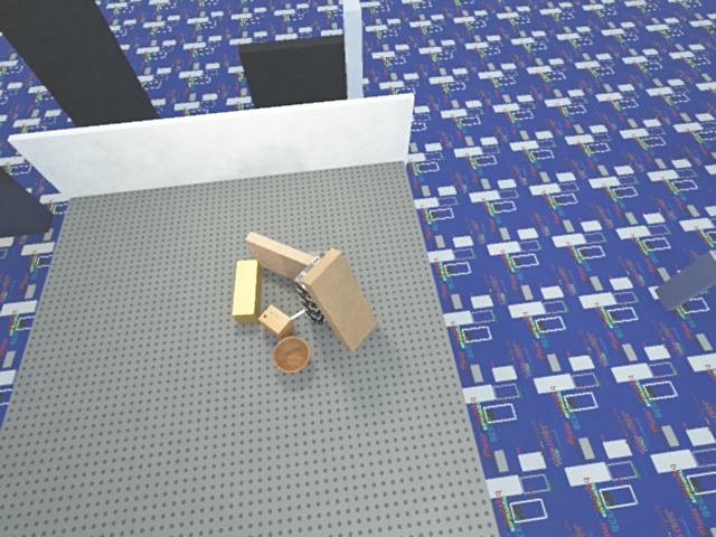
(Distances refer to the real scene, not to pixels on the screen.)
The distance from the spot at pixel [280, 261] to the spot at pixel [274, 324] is 16.4 cm.
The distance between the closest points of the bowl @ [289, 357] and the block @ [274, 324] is 1.2 cm.
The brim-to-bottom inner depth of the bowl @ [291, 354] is 3.9 cm.
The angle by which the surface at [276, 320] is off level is 0 deg.
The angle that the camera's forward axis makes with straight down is 30 deg.
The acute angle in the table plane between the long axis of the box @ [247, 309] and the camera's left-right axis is 86 deg.
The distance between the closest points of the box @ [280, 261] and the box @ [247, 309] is 1.1 cm.
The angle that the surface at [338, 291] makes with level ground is 67 deg.
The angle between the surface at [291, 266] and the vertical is 0 deg.
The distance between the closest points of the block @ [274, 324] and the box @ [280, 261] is 10.5 cm.
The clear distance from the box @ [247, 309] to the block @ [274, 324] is 1.6 cm.
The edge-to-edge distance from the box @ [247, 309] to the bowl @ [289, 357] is 9.2 cm.
